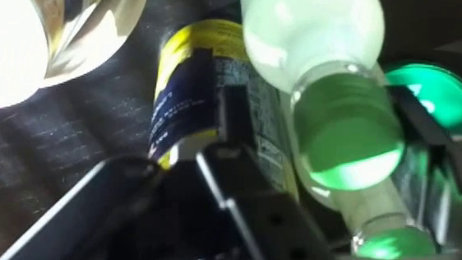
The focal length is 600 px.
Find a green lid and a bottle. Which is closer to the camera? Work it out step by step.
Green lid: at (345, 121), depth ≈ 14.6 cm
Bottle: at (312, 11), depth ≈ 18.0 cm
Depths: 14.6 < 18.0
Answer: green lid
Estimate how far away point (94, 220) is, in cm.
10.3
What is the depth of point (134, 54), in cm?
32.0
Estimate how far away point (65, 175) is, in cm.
35.5
